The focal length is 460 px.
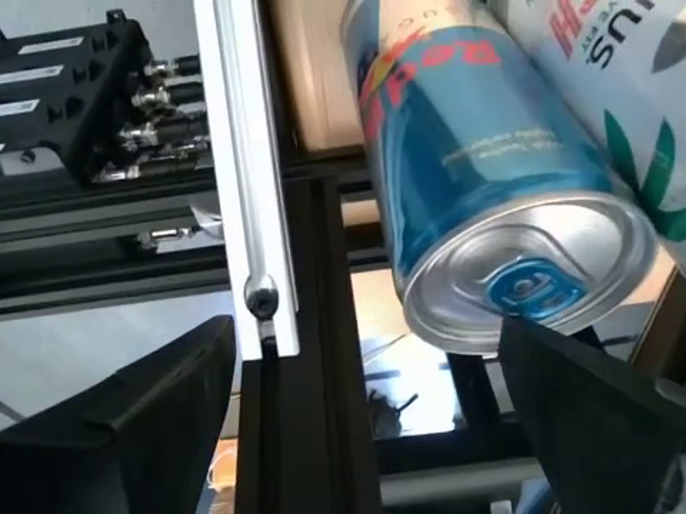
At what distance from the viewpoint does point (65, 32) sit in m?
0.308

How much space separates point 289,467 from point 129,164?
19.0 cm

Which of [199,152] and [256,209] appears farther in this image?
[199,152]

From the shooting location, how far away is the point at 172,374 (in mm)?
72

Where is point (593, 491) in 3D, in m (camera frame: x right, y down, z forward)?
(0.044, 0.041, 0.082)

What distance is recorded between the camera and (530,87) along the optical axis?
0.117 meters

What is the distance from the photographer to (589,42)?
0.368 feet

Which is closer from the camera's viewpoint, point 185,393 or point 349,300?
point 185,393

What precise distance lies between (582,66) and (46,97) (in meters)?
0.259

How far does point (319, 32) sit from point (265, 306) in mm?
116

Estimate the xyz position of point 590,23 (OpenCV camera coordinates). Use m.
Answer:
(0.059, -0.055, 0.112)

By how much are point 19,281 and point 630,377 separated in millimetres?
283

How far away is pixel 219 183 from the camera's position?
148 millimetres

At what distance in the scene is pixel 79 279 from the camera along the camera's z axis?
0.250m

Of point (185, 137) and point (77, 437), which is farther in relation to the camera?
point (185, 137)

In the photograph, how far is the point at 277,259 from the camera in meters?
0.149

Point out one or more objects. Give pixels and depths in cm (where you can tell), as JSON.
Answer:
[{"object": "blue can", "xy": [492, 186], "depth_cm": 9.7}, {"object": "white can", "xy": [678, 99]}]

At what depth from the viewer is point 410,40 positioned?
136mm
